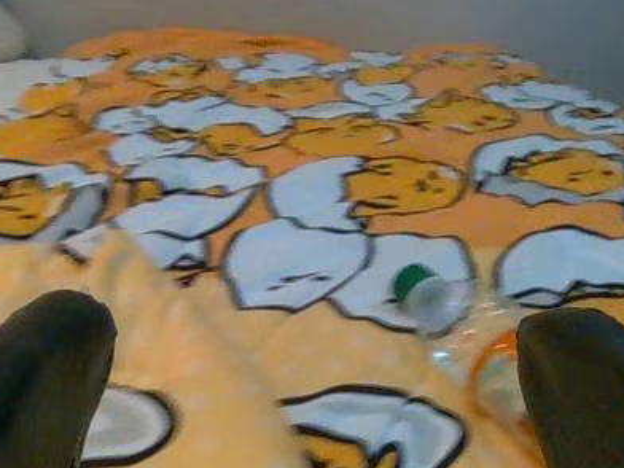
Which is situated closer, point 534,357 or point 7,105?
point 534,357

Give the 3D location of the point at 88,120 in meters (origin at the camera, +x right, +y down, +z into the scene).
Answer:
(-0.278, -0.141, 0.798)

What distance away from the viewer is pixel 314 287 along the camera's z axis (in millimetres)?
444

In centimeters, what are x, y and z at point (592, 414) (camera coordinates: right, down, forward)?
(3.5, 2.3, 8.3)

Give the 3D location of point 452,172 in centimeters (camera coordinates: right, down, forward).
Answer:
(13.5, -5.9, 65.0)

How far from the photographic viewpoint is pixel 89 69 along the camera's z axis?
40.68 inches

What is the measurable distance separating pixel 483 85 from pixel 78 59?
659 millimetres

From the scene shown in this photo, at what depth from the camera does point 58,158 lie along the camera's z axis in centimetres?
66.2

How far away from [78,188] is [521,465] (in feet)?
1.470

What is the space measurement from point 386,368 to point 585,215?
11.29 inches

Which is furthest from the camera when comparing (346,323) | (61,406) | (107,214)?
(107,214)

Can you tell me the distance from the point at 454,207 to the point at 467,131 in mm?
233

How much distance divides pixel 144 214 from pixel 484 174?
326 millimetres

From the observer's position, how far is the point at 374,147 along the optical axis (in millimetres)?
714

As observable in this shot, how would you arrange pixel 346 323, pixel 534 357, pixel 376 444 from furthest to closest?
pixel 346 323 → pixel 376 444 → pixel 534 357

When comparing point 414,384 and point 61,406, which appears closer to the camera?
point 61,406

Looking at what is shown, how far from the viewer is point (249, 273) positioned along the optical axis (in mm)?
461

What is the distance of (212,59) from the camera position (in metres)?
1.080

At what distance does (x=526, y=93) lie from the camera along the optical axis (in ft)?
3.052

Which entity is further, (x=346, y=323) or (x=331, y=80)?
(x=331, y=80)

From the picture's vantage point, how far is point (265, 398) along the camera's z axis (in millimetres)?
281

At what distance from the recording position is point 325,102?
0.883 metres
